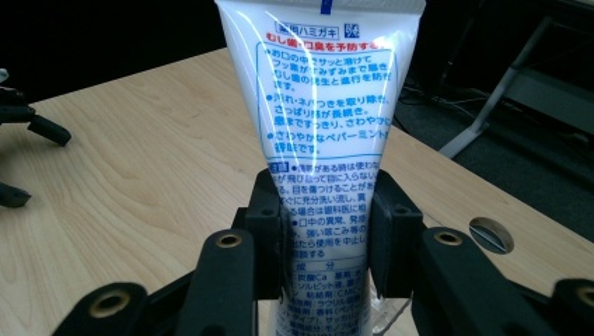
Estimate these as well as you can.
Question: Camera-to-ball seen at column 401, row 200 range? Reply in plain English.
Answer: The camera can't see the ball from here.

Question: farther from camera: the spot at pixel column 184, row 142 than the spot at pixel column 380, row 67?
Answer: yes

Question: Depth estimate for the white tube seen at column 322, row 133, please. Reply in plain English.
Answer: Maybe 8 cm.

